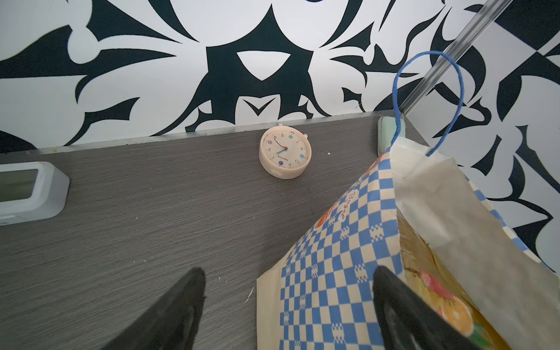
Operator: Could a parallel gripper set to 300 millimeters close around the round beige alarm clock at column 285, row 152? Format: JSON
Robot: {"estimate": true}
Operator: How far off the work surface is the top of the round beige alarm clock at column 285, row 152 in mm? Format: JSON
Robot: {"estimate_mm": 36}
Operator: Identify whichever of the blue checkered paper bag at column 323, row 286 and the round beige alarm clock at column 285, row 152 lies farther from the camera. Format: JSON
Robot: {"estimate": "round beige alarm clock"}
